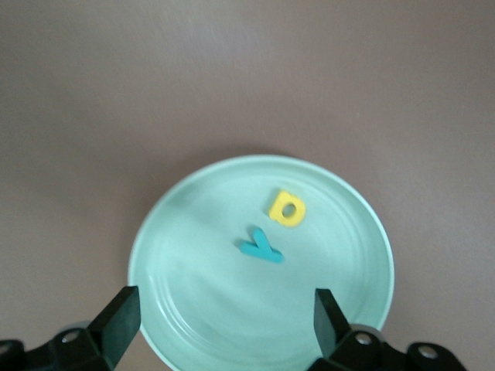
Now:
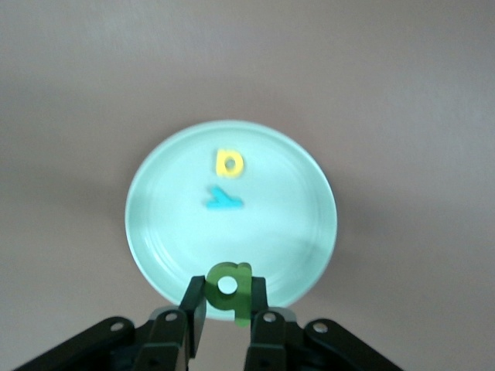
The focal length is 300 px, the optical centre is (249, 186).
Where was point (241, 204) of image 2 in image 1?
[283, 258]
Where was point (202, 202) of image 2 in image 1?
[236, 242]
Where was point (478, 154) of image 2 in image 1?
out of view
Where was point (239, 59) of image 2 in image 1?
[344, 97]
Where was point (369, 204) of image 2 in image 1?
[415, 304]
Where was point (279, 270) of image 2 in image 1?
[291, 348]
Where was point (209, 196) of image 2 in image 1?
[247, 238]
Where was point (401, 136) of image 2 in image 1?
[477, 244]
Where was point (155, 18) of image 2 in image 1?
[270, 16]
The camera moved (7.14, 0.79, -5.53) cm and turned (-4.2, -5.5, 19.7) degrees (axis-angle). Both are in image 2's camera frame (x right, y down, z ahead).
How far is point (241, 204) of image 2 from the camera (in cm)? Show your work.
In image 1: (283, 258)
Lens distortion: small
With the camera's turn undone = (283, 258) rotated by (4.2, 5.5, -19.7) degrees = (330, 216)
Shift in x = 330 - 241 = 89 px
Pixels from centre = 330 - 249 = 81 px
Depth = (focal length · move right - pixels from centre · move ahead) / shift = (300 · 7.14 - 81 · (-5.53)) / 89 = (2142 - (-447.93)) / 89 = 2589.93 / 89 = 29.1 cm
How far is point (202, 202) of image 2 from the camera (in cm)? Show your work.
In image 1: (236, 242)
Lens distortion: small
With the camera's turn undone = (236, 242) rotated by (4.2, 5.5, -19.7) degrees = (280, 216)
Shift in x = 280 - 202 = 78 px
Pixels from centre = 280 - 249 = 31 px
Depth = (focal length · move right - pixels from centre · move ahead) / shift = (300 · 7.14 - 31 · (-5.53)) / 78 = (2142 - (-171.43)) / 78 = 2313.43 / 78 = 29.7 cm
